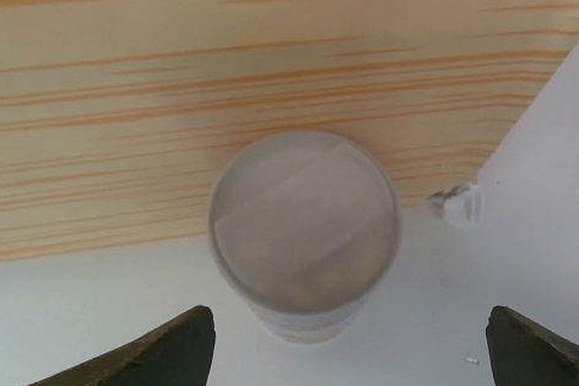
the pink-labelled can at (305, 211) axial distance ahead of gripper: 3.5 cm
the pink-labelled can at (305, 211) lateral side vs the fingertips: left
